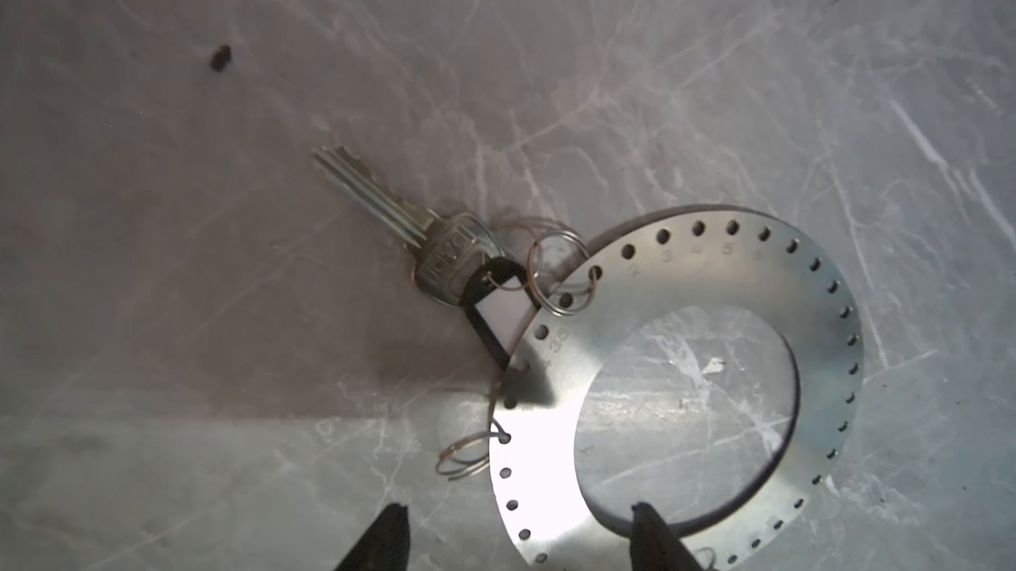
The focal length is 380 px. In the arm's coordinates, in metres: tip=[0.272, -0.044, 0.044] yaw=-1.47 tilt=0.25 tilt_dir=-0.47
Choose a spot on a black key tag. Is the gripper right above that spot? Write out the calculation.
Black key tag: at (494, 318)
Where the gripper would land: (502, 443)
Gap right in the picture ~ -0.002 m
Gap up in the picture ~ 0.040 m
Picture right, in the arm's axes = (cos(yaw), sin(yaw)) = (cos(-1.47), sin(-1.47)) = (0.101, -0.995)
Picture up, in the arm's axes = (-sin(yaw), cos(yaw)) = (0.995, 0.101)
Move = gap right * picture right + gap up * picture up = -0.002 * (0.101, -0.995) + 0.040 * (0.995, 0.101) = (0.040, 0.006) m
Goal = tip + move = (0.272, -0.044) + (0.040, 0.006) = (0.312, -0.038) m
Length of the move = sqrt(0.040**2 + 0.006**2) = 0.040 m
Lined up (within 0.02 m)? 0.040 >= 0.02, so no
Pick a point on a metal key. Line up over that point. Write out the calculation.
Metal key: at (383, 203)
Where the gripper would land: (502, 443)
Gap right in the picture ~ -0.032 m
Gap up in the picture ~ 0.073 m
Picture right, in the arm's axes = (cos(yaw), sin(yaw)) = (cos(-1.47), sin(-1.47)) = (0.101, -0.995)
Picture up, in the arm's axes = (-sin(yaw), cos(yaw)) = (0.995, 0.101)
Move = gap right * picture right + gap up * picture up = -0.032 * (0.101, -0.995) + 0.073 * (0.995, 0.101) = (0.069, 0.039) m
Goal = tip + move = (0.272, -0.044) + (0.069, 0.039) = (0.341, -0.005) m
Length of the move = sqrt(0.069**2 + 0.039**2) = 0.079 m
Lined up to begin with (within 0.02 m)? 0.079 >= 0.02, so no
